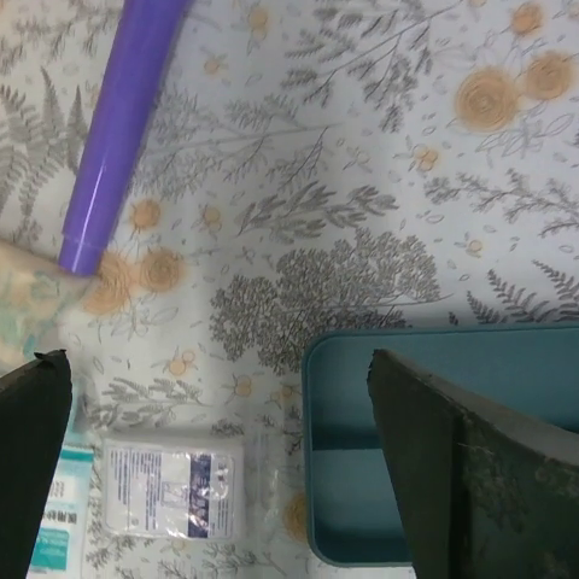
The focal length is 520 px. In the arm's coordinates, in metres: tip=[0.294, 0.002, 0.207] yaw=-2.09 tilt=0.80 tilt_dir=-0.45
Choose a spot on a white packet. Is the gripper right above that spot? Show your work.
White packet: at (173, 473)
Going straight down, the gripper lands at: (244, 298)
Offset right in the picture ≈ -0.046 m
Offset up in the picture ≈ -0.115 m
Picture right, in the arm's axes = (cos(yaw), sin(yaw)) = (cos(-2.09), sin(-2.09)) = (-0.496, -0.868)
Picture up, in the arm's axes = (-sin(yaw), cos(yaw)) = (0.868, -0.496)
Move = offset right × picture right + offset up × picture up = -0.046 × (-0.496, -0.868) + (-0.115) × (0.868, -0.496) = (-0.077, 0.097) m
Target = tip + move = (0.294, 0.002) + (-0.077, 0.097) = (0.217, 0.099) m
Distance to move = √((-0.077)² + 0.097²) = 0.124 m
Lined up (within 0.02 m)? 0.124 ≥ 0.02, so no
